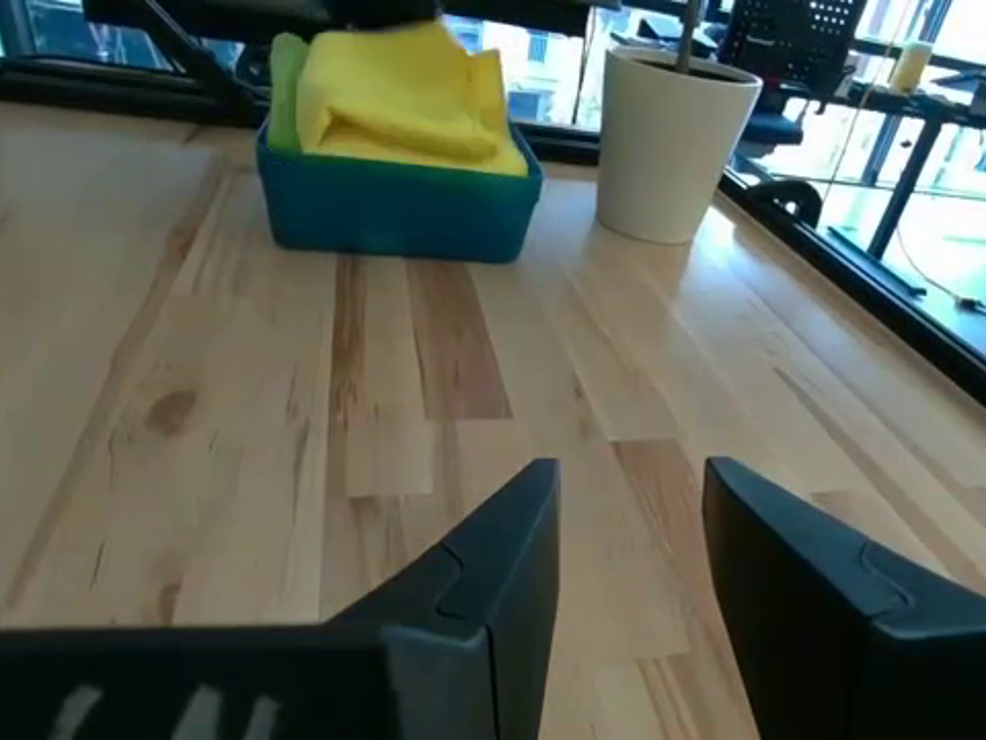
**Question:** The white pot — how wide is it in reality? Say it as you would aloud.
**Answer:** ten centimetres

**Question:** Pick the farther one: the yellow towel or the white pot.
**Answer:** the white pot

**Question:** What's the range from the camera to the tray? Say it as you would aloud.
**Answer:** forty-three centimetres

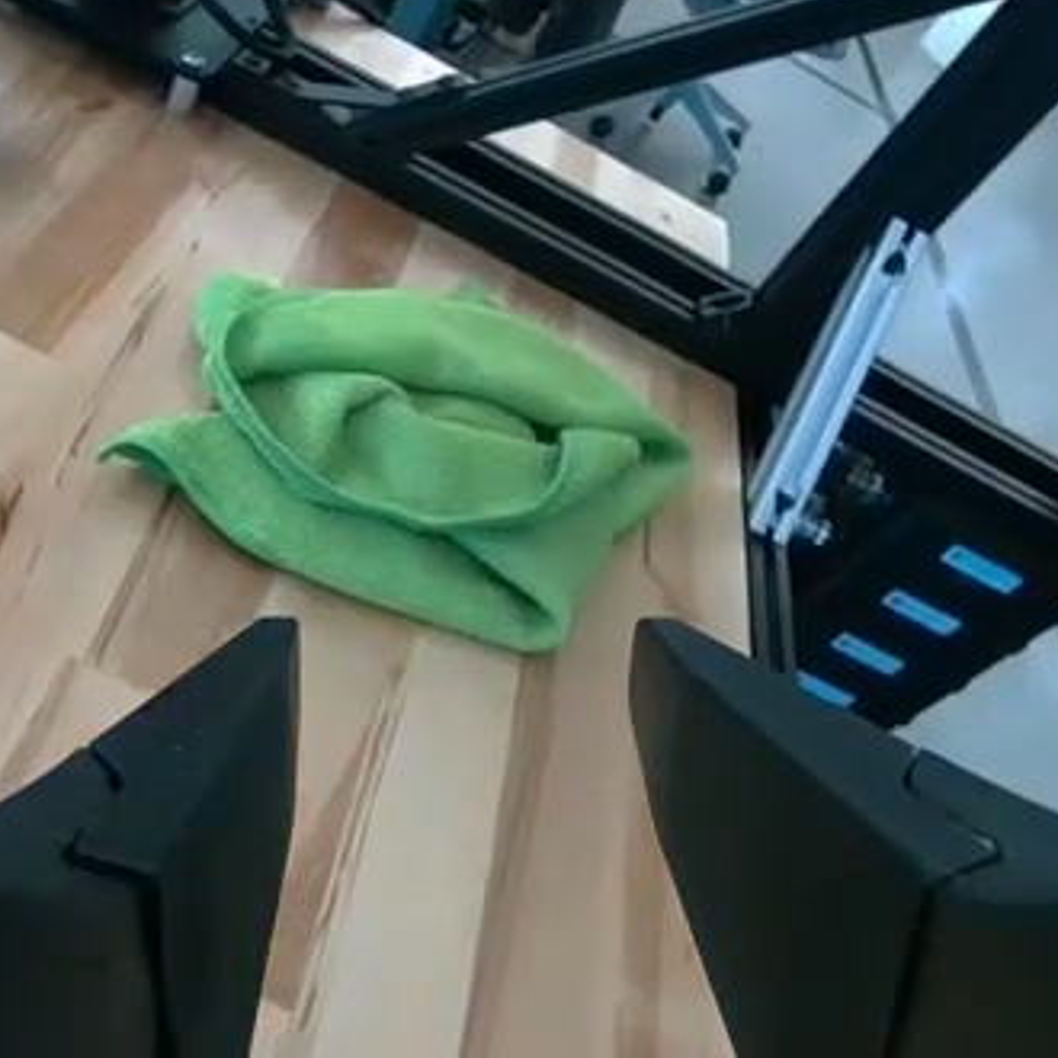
**Question:** The crumpled lime green towel — how wide is it in reality? Say it as you would aloud.
**Answer:** seventeen centimetres

**Question:** What's the range from the camera to the crumpled lime green towel? Say it as you would aloud.
**Answer:** thirty-five centimetres

